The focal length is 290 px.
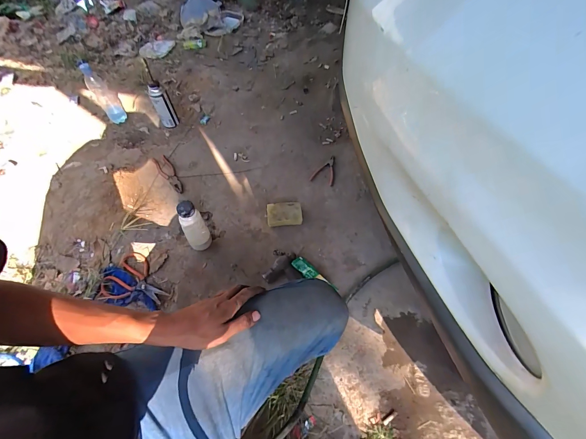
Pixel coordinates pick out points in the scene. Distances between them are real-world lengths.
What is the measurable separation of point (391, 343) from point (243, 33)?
1.750m

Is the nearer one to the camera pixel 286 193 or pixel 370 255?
pixel 370 255

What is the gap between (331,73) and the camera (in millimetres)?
1332

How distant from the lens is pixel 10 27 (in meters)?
1.790

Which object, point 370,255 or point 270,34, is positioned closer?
point 370,255

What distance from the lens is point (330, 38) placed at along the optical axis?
137.1 cm

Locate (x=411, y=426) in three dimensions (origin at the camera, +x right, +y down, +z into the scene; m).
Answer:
(0.249, 0.436, 0.616)

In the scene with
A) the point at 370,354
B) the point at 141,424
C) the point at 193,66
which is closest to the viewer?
the point at 141,424

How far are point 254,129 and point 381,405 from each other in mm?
1009

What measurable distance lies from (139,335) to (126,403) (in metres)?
0.092

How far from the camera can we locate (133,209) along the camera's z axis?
0.972 metres

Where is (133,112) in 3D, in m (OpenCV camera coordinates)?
(-0.723, -0.485, 1.323)

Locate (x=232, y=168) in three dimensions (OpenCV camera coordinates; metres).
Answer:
(-0.218, -0.186, 1.058)

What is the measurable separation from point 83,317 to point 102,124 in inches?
46.17

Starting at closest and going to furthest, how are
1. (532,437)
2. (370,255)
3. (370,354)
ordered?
(532,437) → (370,354) → (370,255)

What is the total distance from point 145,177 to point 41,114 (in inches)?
30.59

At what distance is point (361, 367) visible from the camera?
26.55 inches

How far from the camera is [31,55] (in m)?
1.664

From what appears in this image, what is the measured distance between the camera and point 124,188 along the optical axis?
1.014 meters

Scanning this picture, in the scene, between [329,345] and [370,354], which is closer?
[329,345]

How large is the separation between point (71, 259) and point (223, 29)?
4.891ft

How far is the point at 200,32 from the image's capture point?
171.6 cm

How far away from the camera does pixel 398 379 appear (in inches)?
26.03
